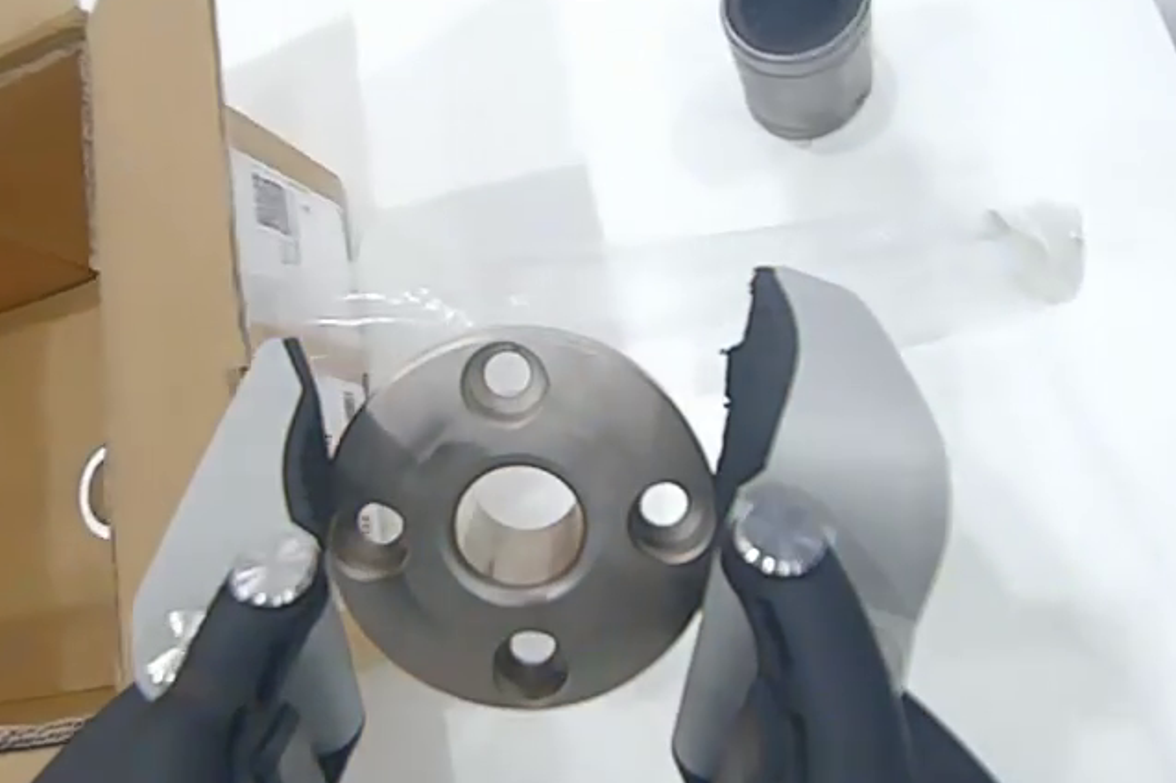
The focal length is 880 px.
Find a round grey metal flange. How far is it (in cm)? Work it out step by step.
Position in the image: (523, 599)
Edge pixels: (508, 704), (539, 328)
Size in the image = √((539 − 508)² + (704 − 328)²) = 377 px
Physical size ≈ 5.2 cm
Depth = focal length × physical size ÷ size in the image = 880 × 5.2 ÷ 377 = 12.1 cm
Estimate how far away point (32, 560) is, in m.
0.47
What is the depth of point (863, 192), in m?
0.36
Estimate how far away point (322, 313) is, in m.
0.40
